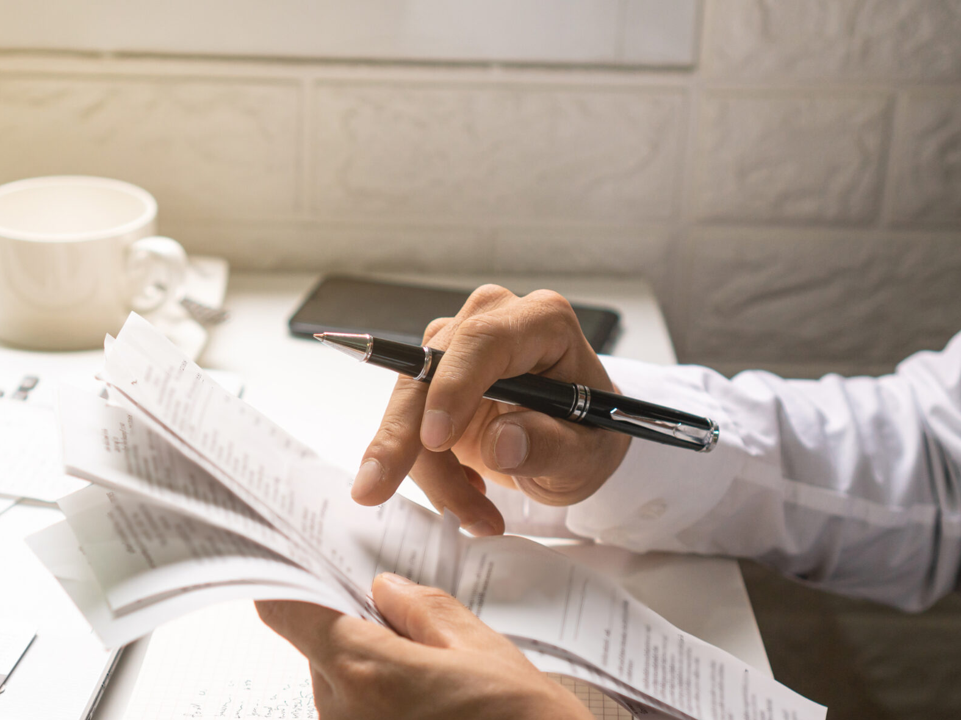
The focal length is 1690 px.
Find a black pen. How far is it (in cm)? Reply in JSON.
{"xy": [540, 395], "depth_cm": 60.3}
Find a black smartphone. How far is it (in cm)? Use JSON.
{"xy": [407, 310], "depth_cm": 82.6}
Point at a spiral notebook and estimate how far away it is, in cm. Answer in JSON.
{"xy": [251, 699], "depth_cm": 56.7}
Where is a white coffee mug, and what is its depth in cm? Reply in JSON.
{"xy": [70, 260], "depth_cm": 76.5}
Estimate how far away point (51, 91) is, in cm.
86.8
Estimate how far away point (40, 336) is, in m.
0.789
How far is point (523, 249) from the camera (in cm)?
90.4
